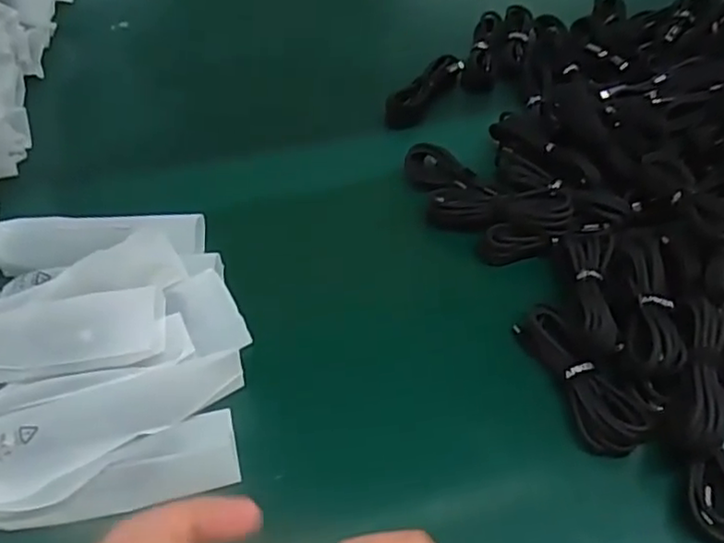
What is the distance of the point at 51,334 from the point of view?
41.3 cm

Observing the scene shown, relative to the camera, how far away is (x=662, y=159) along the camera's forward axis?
517 mm

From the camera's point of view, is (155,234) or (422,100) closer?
(155,234)

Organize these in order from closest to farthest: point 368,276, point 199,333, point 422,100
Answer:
1. point 199,333
2. point 368,276
3. point 422,100

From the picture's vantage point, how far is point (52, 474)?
0.37 meters

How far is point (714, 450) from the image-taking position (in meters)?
0.39

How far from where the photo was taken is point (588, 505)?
1.277 feet

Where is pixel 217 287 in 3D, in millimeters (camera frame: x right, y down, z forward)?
(-100, 11, 450)

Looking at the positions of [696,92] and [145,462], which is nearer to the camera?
[145,462]

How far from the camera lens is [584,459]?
406 mm

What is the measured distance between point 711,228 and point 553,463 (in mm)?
196

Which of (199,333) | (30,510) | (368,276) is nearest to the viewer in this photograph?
(30,510)

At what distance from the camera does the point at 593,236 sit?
18.95 inches

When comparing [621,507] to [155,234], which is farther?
[155,234]

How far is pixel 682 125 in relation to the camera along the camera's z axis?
0.56m

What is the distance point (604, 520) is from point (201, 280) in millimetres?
298

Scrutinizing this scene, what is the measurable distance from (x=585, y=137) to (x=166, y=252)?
363mm

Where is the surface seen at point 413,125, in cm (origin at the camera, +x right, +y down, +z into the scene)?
(5.0, -14.2, 62.9)

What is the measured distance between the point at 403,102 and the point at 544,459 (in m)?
0.36

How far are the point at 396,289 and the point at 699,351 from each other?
0.21 meters

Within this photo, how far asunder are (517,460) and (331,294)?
0.18 m

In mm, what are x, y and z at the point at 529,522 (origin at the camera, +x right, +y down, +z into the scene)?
(100, 149, 387)

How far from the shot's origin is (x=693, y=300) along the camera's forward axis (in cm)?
42.7
